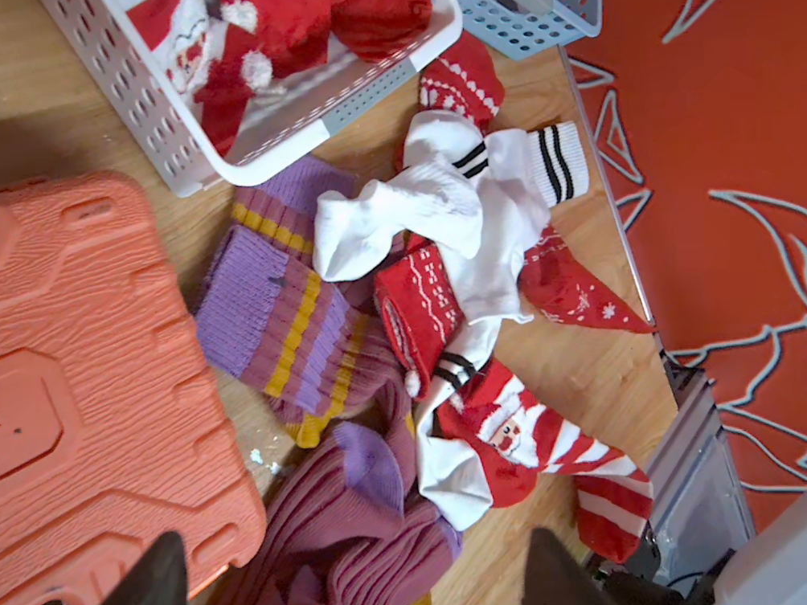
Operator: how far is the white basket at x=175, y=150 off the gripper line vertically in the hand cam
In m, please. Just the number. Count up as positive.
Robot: 0.008
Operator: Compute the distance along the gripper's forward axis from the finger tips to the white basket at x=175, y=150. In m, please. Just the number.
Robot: 0.200
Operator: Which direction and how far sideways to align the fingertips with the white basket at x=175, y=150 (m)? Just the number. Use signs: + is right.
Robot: -0.088
